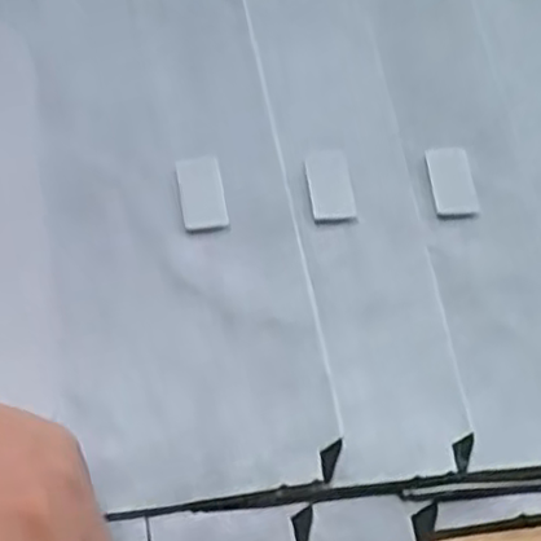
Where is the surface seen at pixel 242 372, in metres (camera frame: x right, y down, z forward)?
(-0.011, 0.039, 0.317)

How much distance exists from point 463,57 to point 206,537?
0.254m

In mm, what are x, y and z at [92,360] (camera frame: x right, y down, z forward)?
(-69, 35, 317)

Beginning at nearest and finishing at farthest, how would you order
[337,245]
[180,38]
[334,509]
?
[334,509] < [337,245] < [180,38]

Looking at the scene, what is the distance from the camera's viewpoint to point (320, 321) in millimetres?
332

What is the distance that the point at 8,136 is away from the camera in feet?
1.206

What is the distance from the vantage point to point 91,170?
0.358 meters

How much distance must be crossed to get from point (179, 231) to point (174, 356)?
0.179 ft

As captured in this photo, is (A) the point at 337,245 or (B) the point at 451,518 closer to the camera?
(B) the point at 451,518

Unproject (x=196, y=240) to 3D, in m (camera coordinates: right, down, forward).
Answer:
(-0.031, -0.012, 0.340)

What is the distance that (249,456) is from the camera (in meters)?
0.301

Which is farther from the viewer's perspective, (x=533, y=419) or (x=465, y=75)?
(x=465, y=75)

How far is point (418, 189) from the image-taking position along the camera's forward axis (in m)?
0.366

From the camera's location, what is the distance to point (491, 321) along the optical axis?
1.109 ft

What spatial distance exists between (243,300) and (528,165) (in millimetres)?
148

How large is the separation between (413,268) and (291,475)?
0.103 m

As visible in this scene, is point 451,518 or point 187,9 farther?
point 187,9

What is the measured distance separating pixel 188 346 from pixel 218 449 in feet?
0.139

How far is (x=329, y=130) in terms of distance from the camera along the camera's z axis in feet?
1.235

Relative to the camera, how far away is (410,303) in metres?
0.339

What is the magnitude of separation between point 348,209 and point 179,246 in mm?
74

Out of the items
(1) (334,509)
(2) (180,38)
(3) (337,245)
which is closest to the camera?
(1) (334,509)

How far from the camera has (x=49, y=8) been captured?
1.254 feet
